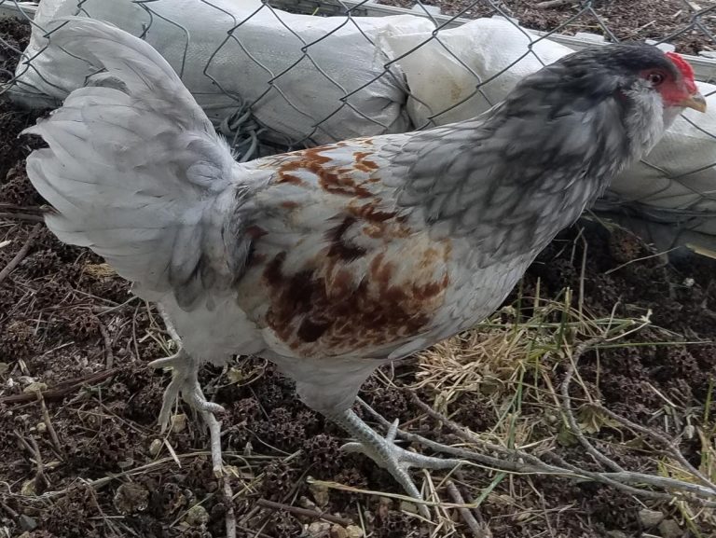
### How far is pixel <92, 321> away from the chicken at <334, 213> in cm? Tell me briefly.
~32.7 centimeters

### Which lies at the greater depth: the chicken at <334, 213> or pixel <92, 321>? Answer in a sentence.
Pixel <92, 321> sits farther back.

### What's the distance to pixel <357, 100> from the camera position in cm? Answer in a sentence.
I'd estimate 94.6 centimeters.

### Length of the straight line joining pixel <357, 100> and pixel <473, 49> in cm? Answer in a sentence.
It's about 12.0 centimeters.

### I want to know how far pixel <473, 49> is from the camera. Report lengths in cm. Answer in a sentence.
I'd say 91.5 centimeters.

